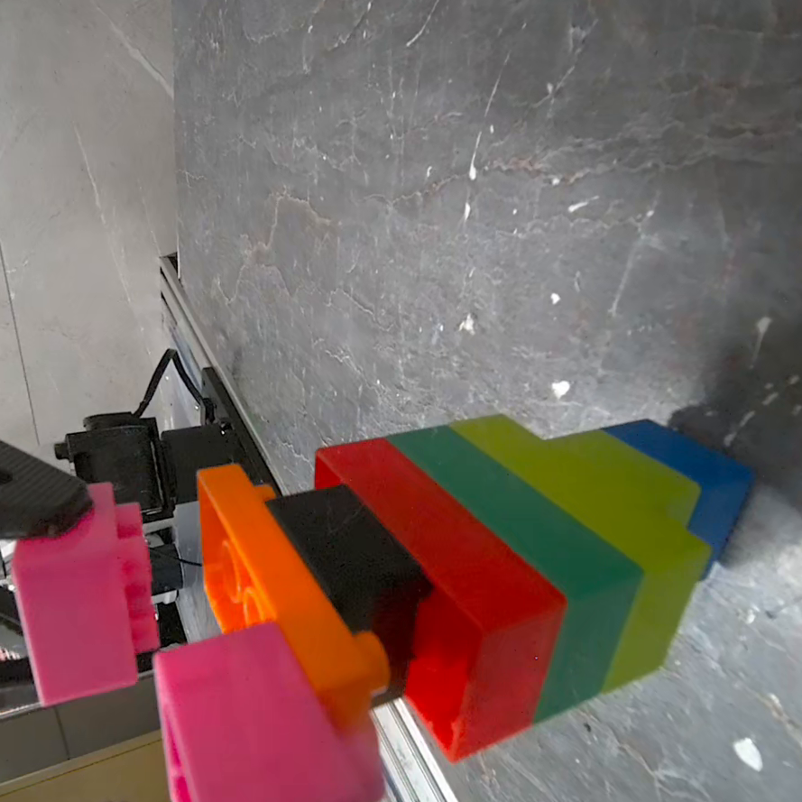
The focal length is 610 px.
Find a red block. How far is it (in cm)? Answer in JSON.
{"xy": [489, 616], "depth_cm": 11.8}
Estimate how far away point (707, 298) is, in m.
0.158
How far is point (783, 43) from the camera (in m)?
0.133
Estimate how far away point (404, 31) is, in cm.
25.0
